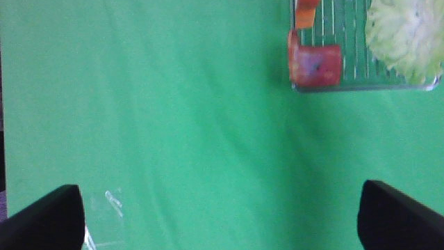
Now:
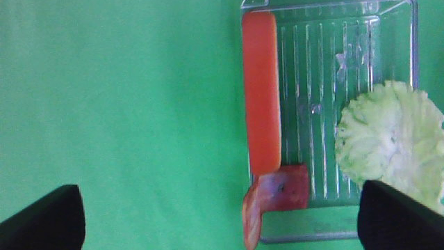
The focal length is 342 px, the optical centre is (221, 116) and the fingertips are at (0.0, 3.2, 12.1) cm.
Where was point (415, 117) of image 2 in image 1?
out of view
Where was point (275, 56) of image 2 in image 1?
out of view
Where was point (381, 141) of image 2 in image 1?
[406, 18]
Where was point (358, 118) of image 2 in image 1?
[386, 2]
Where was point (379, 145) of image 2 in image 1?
[405, 23]
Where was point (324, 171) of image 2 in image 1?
[355, 53]
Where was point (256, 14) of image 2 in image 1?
out of view
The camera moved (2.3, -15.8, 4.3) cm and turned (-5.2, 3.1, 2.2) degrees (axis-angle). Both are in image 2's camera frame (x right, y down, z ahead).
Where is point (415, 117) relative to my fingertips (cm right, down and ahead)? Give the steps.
Same point in image 1: out of view, so can't triangulate
Estimated depth ≈ 26.2 cm
Right of the camera ≈ 14.7 cm
Down from the camera ≈ 0.1 cm
From the fingertips = (right, down, depth) − fingertips = (14.7, 0.1, 26.2) − (0.0, 3.2, 12.1) = (14.7, -3.1, 14.1) cm
If I closed now, would that point be between the fingertips? no
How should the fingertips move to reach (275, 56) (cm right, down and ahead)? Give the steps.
Same point in image 1: out of view, so can't triangulate
Estimated depth ≈ 17.7 cm
Right of the camera = (x − centre x) × depth / focal length = (275 − 221) × 17.7 / 342 = 2.8 cm
Down from the camera = (y − centre y) × depth / focal length = (56 − 116) × 17.7 / 342 = -3.1 cm
From the fingertips = (right, down, depth) − fingertips = (2.8, -3.1, 17.7) − (0.0, 3.2, 12.1) = (2.8, -6.3, 5.6) cm
If I closed now, would that point be between the fingertips? no
